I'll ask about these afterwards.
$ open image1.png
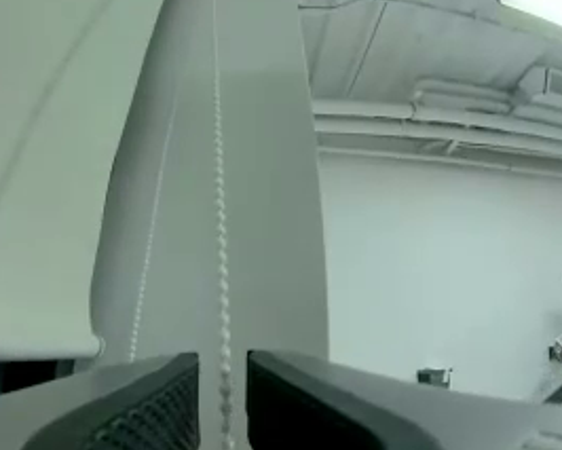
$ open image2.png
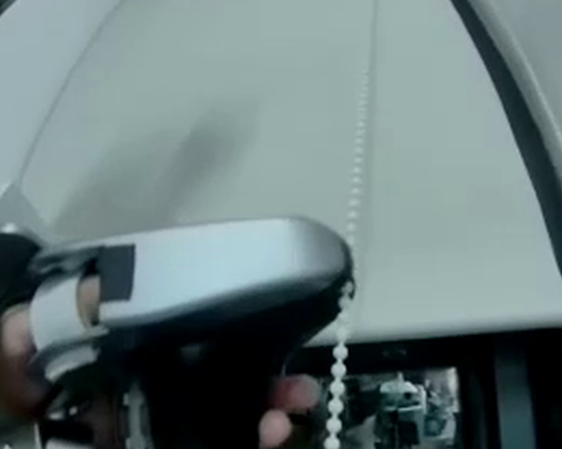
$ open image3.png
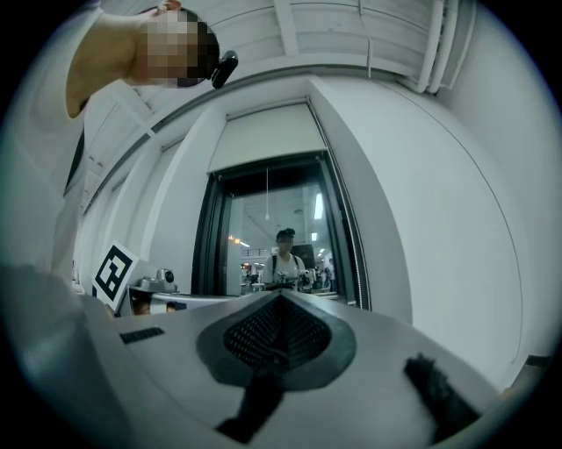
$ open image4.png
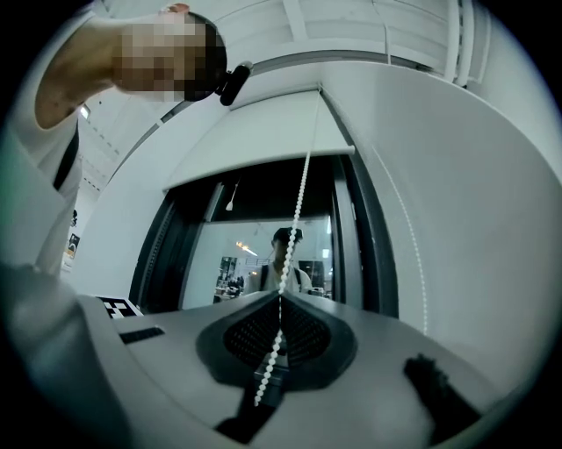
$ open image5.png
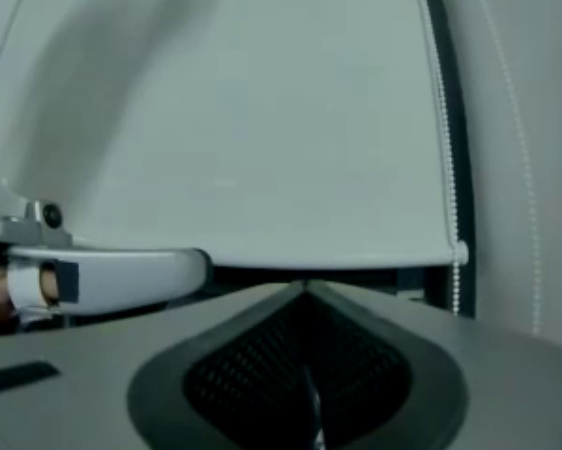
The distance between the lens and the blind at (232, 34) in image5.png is 26.4 cm.
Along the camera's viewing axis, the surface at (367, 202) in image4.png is 23.9 cm out.
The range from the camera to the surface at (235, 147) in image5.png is 27.1 cm.
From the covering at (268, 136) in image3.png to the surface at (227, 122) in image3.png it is 59.1 cm.
